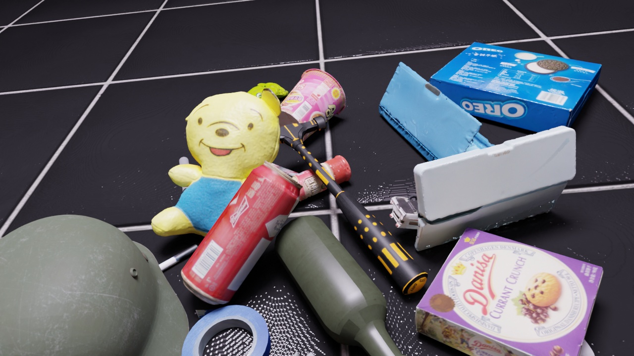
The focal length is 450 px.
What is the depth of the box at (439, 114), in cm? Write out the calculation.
Opposite edges: (395, 71), (492, 145)
Physical size ≈ 19.4 cm
Apparent size = sqrt((492 - 395)^2 + (145 - 71)^2) = 122 px
Depth = focal length * physical size / apparent size = 450 * 19.4 / 122 = 71.6 cm
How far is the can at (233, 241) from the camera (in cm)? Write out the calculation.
Opposite edges: (285, 172), (197, 297)
Physical size ≈ 17.9 cm
Apparent size = sqrt((285 - 197)^2 + (297 - 172)^2) = 153 px
Depth = focal length * physical size / apparent size = 450 * 17.9 / 153 = 52.6 cm
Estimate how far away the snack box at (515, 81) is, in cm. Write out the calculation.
Opposite edges: (432, 75), (585, 102)
Physical size ≈ 27.8 cm
Apparent size = sqrt((585 - 432)^2 + (102 - 75)^2) = 155 px
Depth = focal length * physical size / apparent size = 450 * 27.8 / 155 = 80.7 cm
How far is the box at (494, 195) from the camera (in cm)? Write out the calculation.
Opposite edges: (417, 208), (576, 165)
Physical size ≈ 19.6 cm
Apparent size = sqrt((576 - 417)^2 + (208 - 165)^2) = 165 px
Depth = focal length * physical size / apparent size = 450 * 19.6 / 165 = 53.5 cm
